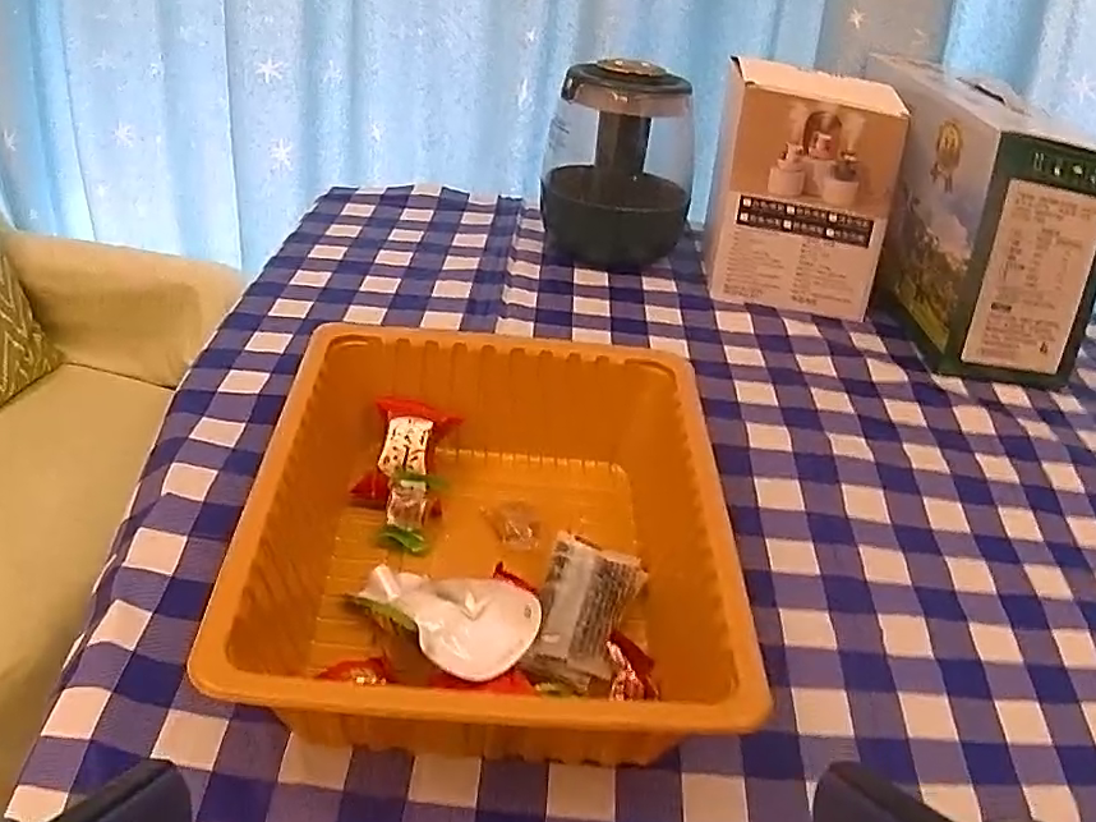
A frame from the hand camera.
Measured from the camera, the orange plastic tray is 551 mm away.
The camera's distance to the green box comes out to 590 mm.
Side to side, the width of the orange plastic tray is about 215 mm.
